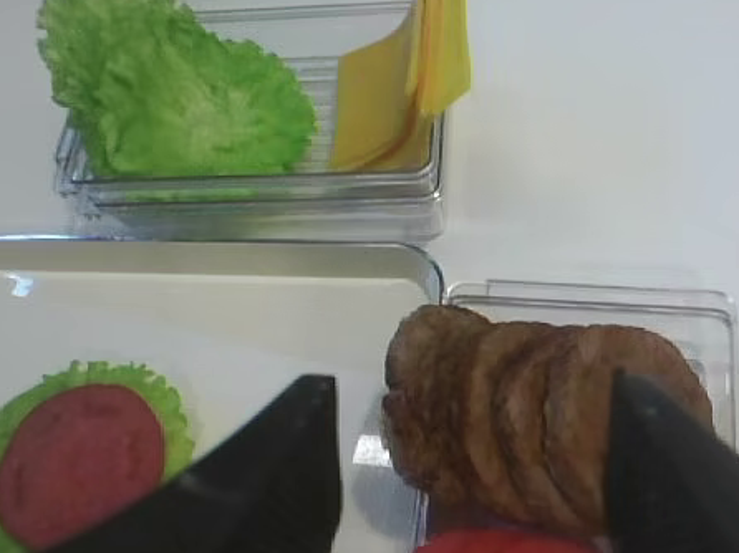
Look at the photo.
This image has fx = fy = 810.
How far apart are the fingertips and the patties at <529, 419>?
0.224 m

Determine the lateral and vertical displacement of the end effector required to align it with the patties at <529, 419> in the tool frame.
right by 0.025 m, then down by 0.117 m

